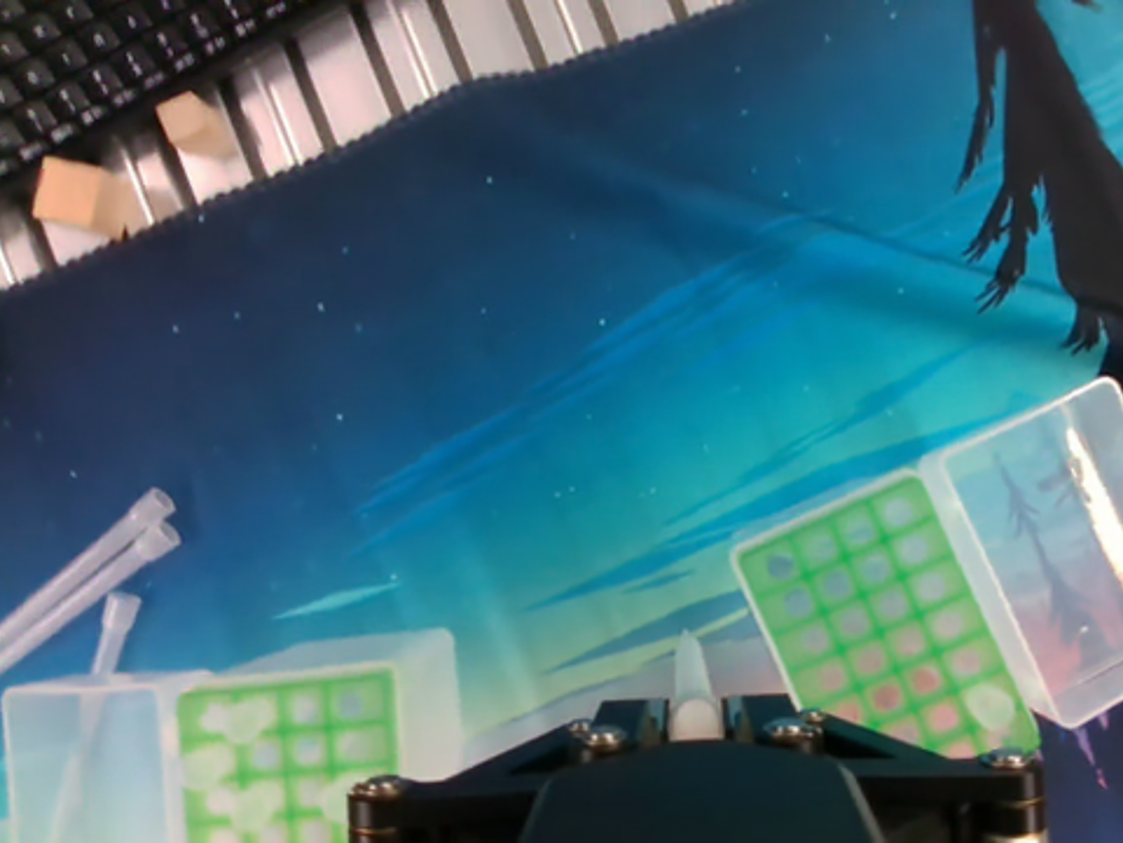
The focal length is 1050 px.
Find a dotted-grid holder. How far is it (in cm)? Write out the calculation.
Position in the image: (314, 724)
Endpoints: (186, 767), (396, 753)
Apparent size = √((396 - 186)² + (767 - 753)²) = 210 px
True size ≈ 8.2 cm
Distance = focal length · true size / apparent size = 1050 · 8.2 / 210 = 41.0 cm
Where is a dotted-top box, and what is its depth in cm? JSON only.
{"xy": [850, 574], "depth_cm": 43.4}
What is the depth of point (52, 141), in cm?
53.7
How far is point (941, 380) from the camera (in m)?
0.57
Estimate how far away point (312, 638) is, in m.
0.56
